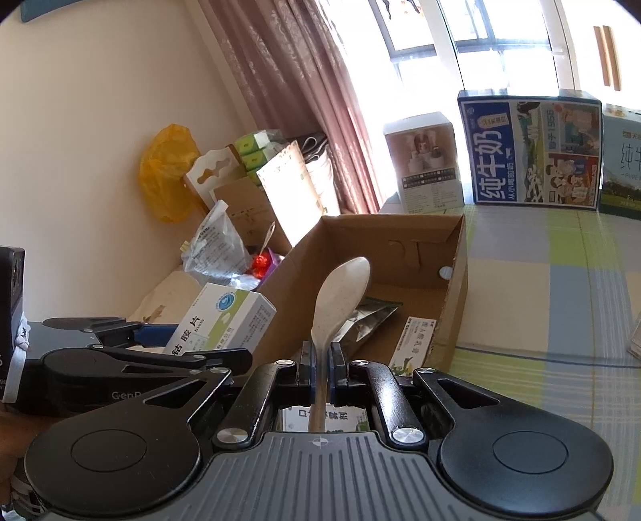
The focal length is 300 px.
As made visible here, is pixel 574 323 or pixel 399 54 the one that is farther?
pixel 399 54

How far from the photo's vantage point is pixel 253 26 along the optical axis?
1.215 meters

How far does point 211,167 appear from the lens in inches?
51.70

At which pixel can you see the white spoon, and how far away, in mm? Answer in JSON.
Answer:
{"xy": [341, 297], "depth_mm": 149}

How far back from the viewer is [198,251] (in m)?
1.027

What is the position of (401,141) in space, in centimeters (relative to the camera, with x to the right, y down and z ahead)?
(14.6, -24.4, 48.8)

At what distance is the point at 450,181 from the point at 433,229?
240 millimetres

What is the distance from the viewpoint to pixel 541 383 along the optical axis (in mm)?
258

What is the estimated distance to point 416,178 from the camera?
20.91 inches

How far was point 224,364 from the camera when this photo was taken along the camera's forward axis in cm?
17.3

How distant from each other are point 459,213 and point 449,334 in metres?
0.360

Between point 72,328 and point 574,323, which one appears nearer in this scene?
point 72,328

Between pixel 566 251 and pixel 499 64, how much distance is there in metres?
2.668

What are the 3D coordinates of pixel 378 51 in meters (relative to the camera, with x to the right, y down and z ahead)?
(0.568, -2.205, 2.289)

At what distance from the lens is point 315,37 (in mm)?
1142

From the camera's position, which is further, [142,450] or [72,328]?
[72,328]

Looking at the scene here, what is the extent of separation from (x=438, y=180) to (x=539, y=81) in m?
2.575

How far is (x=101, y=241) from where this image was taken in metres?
1.190
